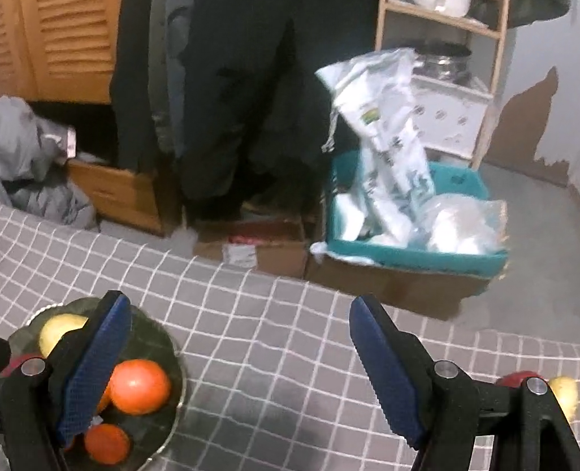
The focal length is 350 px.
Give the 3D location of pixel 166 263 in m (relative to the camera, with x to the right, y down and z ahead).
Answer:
(-0.169, 0.041, 0.459)

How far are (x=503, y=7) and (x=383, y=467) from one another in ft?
2.784

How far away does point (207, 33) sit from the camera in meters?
0.481

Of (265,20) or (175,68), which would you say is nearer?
(265,20)

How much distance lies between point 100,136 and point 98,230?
0.307 meters

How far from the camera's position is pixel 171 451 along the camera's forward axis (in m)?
0.281

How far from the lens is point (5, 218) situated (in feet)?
1.550

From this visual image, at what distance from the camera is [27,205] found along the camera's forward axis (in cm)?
74.7

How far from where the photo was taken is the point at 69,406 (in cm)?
6.1

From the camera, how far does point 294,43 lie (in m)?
0.537

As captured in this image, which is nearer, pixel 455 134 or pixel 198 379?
pixel 198 379

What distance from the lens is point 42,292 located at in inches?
16.36

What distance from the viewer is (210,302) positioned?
0.428 meters

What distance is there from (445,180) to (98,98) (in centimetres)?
85.1

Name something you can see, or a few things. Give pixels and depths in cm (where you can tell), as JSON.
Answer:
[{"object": "bowl", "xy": [171, 431], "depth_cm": 26.9}, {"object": "loose fruit", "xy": [563, 393]}]

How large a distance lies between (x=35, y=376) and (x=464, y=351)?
45.7 cm

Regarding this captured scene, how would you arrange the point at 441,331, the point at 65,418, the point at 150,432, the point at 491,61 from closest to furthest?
the point at 65,418 → the point at 150,432 → the point at 441,331 → the point at 491,61

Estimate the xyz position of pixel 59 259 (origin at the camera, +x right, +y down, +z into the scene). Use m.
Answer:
(-0.349, 0.044, 0.449)
